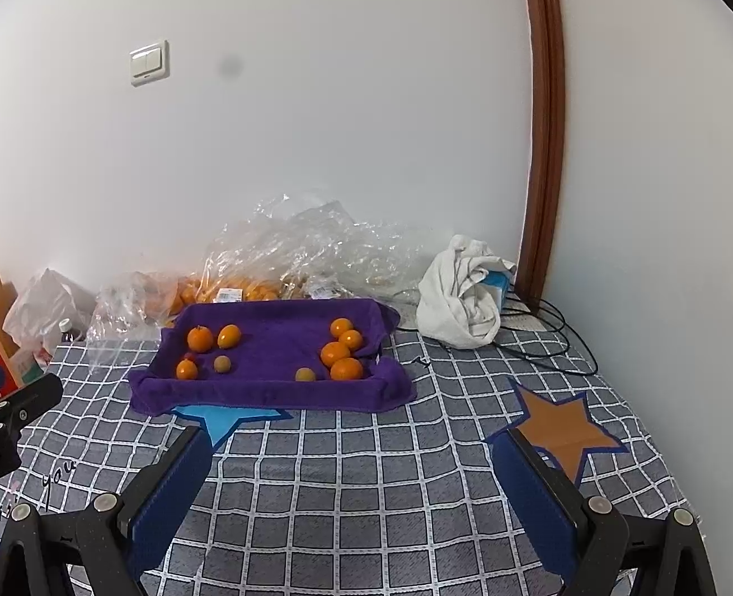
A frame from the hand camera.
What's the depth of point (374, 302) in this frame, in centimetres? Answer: 56.6 centimetres.
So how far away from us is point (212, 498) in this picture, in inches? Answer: 11.0 inches.
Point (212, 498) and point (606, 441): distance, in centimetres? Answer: 46.4 centimetres.
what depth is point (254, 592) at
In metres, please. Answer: 0.198 metres.
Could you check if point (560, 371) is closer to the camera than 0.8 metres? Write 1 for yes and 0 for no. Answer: 1
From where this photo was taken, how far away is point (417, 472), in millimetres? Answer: 319 millimetres.
